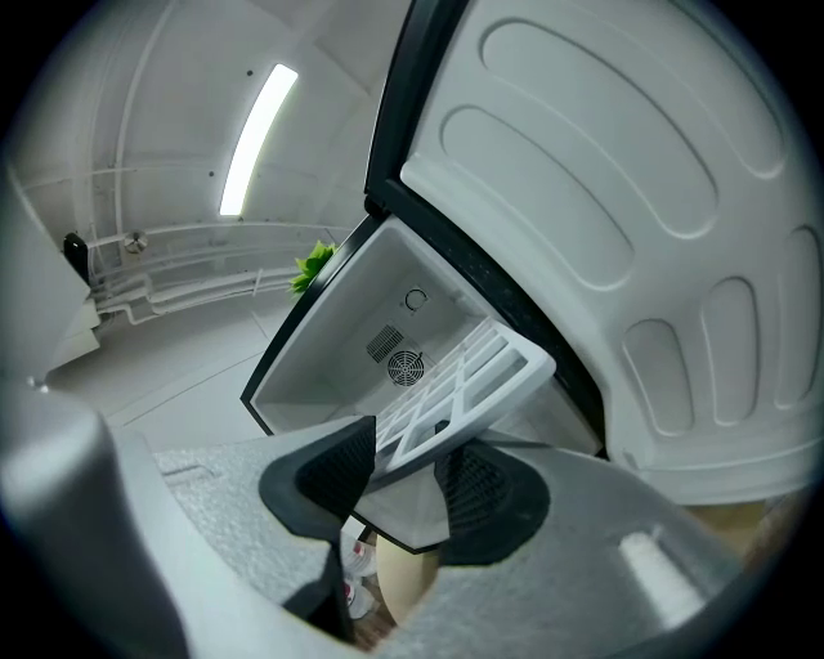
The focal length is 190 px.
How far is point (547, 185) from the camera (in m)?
0.078
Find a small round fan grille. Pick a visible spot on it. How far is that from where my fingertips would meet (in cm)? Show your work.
Where the fingertips would meet: pixel (399, 417), depth ≈ 10.7 cm
Small round fan grille: pixel (406, 370), depth ≈ 43.0 cm
Ahead = object depth - fingertip depth = 43.0 - 10.7 = 32.3 cm
Right of the fingertips ≈ -0.5 cm
Down from the fingertips ≈ 4.6 cm
Total distance = √(ahead² + right² + down²) = √(32.3² + (-0.5)² + 4.6²) = 32.6 cm
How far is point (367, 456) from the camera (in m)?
0.097
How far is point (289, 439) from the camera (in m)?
0.071
